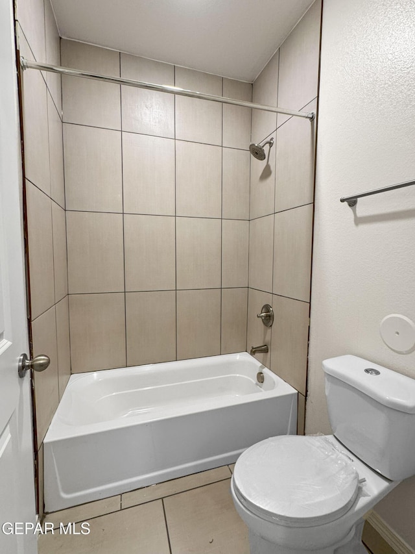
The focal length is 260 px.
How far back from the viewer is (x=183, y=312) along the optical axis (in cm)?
198

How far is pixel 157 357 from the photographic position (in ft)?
6.37

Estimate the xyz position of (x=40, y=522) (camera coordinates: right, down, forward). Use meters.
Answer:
(-0.74, 1.09, 1.15)

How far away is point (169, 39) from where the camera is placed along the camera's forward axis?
1583 millimetres

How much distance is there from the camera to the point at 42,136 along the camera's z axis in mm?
1216

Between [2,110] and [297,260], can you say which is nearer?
[2,110]

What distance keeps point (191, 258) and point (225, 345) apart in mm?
764

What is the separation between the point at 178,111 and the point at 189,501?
7.69ft

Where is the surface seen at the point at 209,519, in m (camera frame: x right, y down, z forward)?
(0.01, 1.11, 1.18)

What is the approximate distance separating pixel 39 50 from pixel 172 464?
7.01 feet

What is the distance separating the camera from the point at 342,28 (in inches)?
47.2

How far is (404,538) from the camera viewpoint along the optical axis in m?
0.97

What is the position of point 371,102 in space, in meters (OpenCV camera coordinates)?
(0.69, -0.73, 1.08)

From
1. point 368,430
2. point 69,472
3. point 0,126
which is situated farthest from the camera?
point 69,472

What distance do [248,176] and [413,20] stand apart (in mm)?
1219

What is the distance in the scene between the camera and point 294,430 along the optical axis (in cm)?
158

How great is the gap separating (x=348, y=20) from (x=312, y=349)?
62.4 inches

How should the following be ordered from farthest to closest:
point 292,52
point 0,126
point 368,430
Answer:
point 292,52 → point 368,430 → point 0,126

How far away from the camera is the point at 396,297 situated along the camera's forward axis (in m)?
1.00

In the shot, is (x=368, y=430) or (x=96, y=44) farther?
(x=96, y=44)

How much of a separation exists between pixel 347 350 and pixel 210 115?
1.81 meters

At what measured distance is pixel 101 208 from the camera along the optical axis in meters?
1.72
